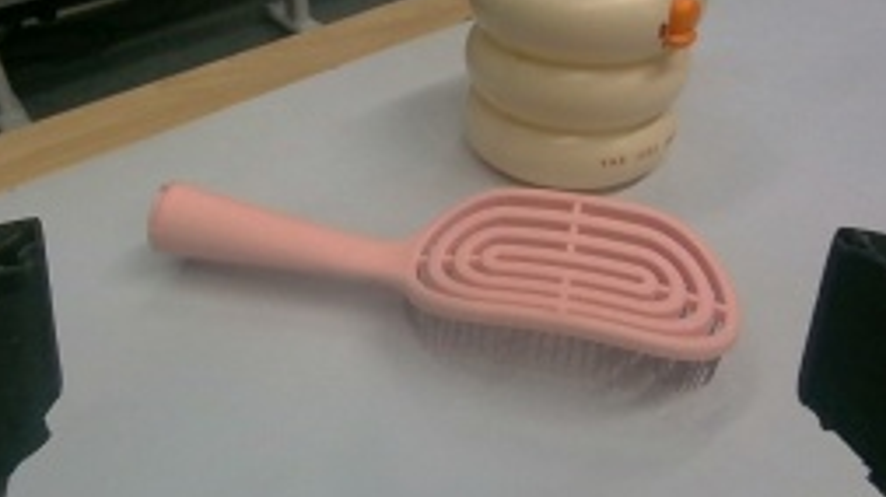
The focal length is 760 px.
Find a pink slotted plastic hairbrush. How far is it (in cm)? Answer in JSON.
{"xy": [555, 264], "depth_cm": 27.4}
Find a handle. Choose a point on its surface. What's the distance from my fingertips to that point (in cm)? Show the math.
Where the fingertips would meet: at (422, 275), depth ~ 11.4 cm
Handle: at (204, 225), depth ~ 30.5 cm
Ahead = object depth - fingertip depth = 30.5 - 11.4 = 19.1 cm
Right of the fingertips ~ -7.1 cm
Down from the fingertips ~ -0.7 cm
Total distance = sqrt(ahead**2 + right**2 + down**2) = sqrt(19.1**2 + (-7.1)**2 + (-0.7)**2) = 20.4 cm
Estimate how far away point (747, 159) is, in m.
0.375
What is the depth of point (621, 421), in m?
0.257
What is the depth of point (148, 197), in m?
0.372
